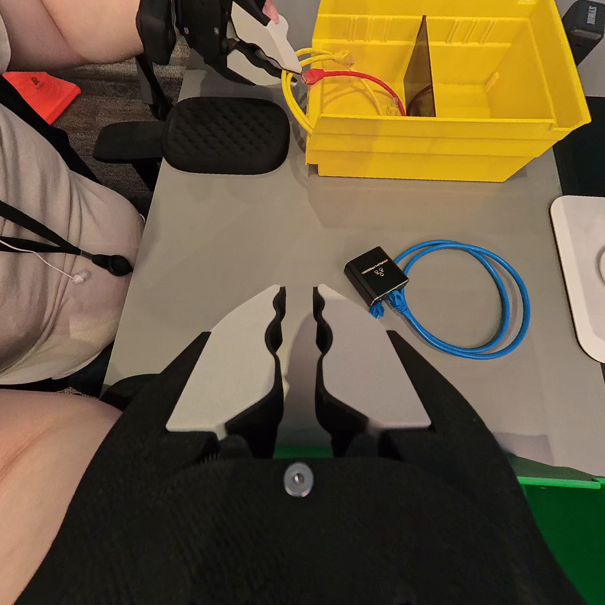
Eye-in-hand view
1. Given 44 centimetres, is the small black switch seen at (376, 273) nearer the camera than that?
yep
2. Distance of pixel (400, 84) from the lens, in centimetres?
40.6 centimetres
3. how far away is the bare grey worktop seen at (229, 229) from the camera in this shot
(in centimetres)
34.7 centimetres
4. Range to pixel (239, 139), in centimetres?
36.4 centimetres
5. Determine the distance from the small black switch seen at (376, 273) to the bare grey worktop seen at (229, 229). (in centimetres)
20.5 centimetres
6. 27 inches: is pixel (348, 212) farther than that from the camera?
nope
